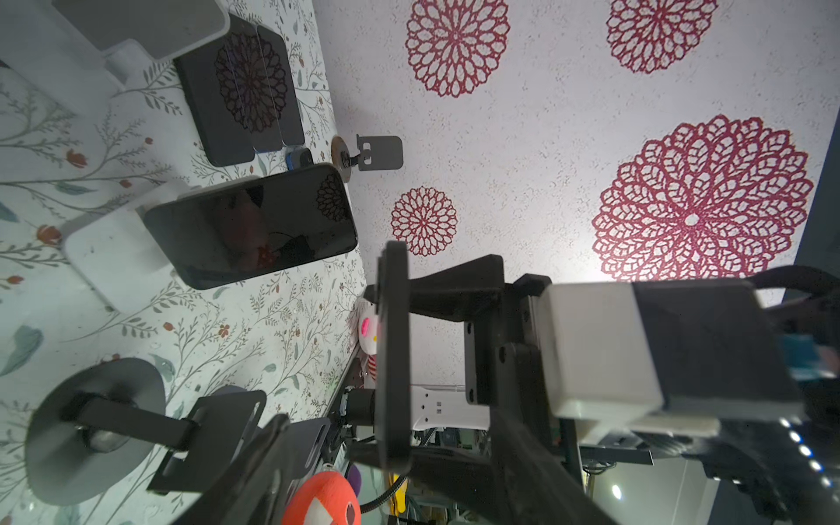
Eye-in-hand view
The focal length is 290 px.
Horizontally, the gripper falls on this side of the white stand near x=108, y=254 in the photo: right
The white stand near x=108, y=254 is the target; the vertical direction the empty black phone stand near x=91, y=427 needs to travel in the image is up.
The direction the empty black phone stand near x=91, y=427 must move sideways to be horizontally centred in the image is right.
